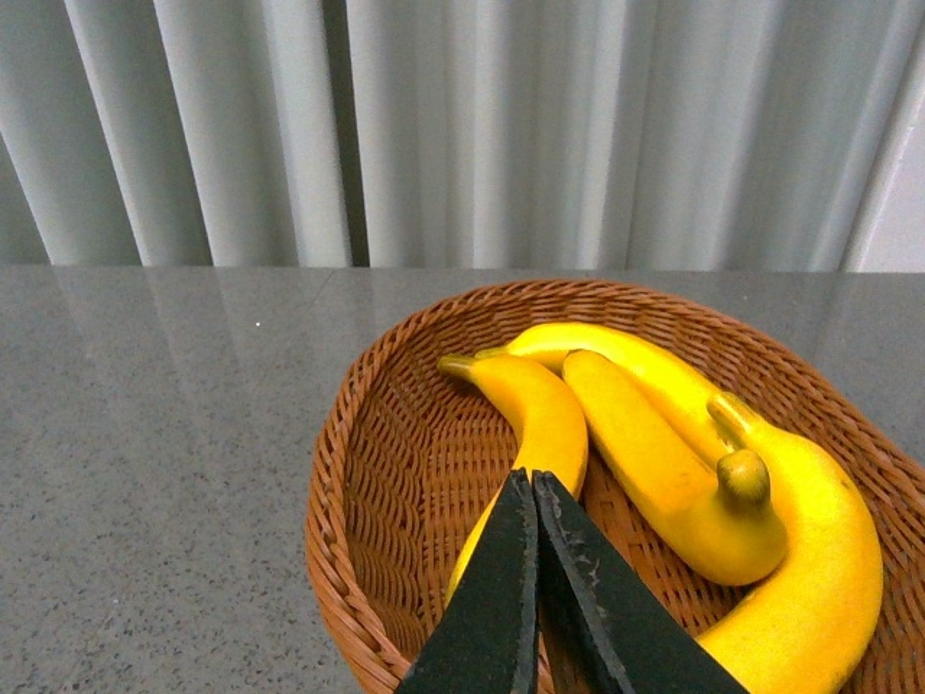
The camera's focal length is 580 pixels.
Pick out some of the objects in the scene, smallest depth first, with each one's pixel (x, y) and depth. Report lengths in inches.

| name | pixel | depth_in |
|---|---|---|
| yellow banana | [807, 626] | 7.4 |
| yellow banana | [723, 524] | 8.0 |
| yellow banana | [547, 420] | 11.7 |
| brown wicker basket | [408, 457] | 12.4 |
| yellow banana | [678, 391] | 12.9 |
| white curtain | [779, 135] | 22.9 |

